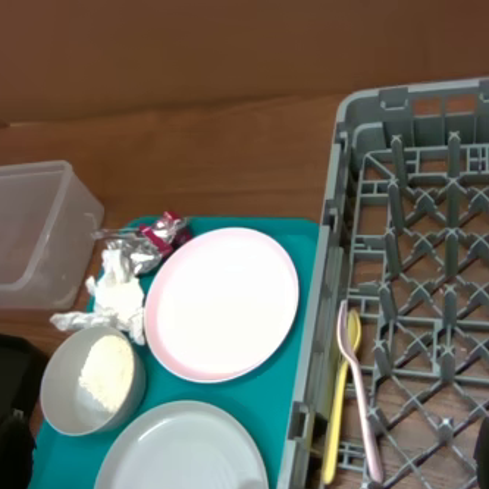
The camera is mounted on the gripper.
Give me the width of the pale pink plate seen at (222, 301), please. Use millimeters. 186mm
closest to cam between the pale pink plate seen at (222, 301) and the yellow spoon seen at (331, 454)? the yellow spoon
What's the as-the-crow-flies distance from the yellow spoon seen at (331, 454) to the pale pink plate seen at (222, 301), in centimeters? 21.3cm
